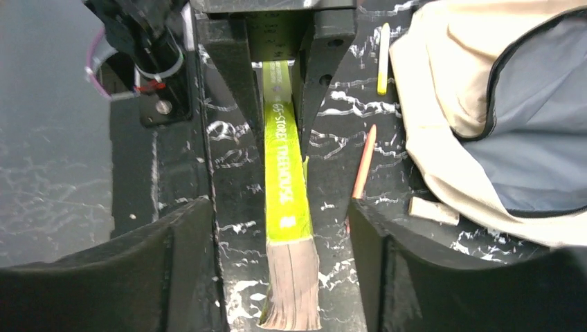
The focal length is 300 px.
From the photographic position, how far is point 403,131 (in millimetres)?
396

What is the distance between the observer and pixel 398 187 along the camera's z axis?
1.204 feet

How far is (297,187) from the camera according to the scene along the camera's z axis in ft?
0.541

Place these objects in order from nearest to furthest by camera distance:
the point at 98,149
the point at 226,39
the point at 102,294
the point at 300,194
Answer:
1. the point at 102,294
2. the point at 226,39
3. the point at 300,194
4. the point at 98,149

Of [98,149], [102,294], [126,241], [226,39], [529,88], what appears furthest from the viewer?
[98,149]

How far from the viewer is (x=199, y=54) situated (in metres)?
0.449

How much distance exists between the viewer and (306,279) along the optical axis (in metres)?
0.143

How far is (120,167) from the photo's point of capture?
38.1 centimetres

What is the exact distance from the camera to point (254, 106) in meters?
0.190

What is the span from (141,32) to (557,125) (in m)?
0.482

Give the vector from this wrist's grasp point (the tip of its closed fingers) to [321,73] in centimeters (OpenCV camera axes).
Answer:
(2.4, -7.2, 2.3)

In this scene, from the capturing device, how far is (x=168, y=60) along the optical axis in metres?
0.397

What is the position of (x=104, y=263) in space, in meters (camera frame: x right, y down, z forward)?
(-0.043, 0.021, 0.067)

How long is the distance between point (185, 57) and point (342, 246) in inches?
13.65

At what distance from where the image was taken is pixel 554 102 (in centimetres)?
32.9

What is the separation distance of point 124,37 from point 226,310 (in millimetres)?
323

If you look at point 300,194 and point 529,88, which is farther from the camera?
point 529,88

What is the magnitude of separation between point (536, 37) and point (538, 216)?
21.0 centimetres

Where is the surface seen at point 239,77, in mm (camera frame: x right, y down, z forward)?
(-31, -51, 167)

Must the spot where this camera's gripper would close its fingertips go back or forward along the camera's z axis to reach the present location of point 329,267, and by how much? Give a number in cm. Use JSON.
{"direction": "forward", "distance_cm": 18.4}

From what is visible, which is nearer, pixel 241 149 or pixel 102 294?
pixel 102 294

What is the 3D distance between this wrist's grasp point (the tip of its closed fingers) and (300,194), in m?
0.017

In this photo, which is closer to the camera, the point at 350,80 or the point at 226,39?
the point at 226,39

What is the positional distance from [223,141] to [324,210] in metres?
0.159

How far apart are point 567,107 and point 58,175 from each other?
0.612 m

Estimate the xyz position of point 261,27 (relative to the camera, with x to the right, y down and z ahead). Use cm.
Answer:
(-1.7, -7.2, 15.2)

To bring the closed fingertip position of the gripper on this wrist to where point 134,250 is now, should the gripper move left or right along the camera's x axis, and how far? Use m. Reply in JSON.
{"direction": "left", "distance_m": 0.035}
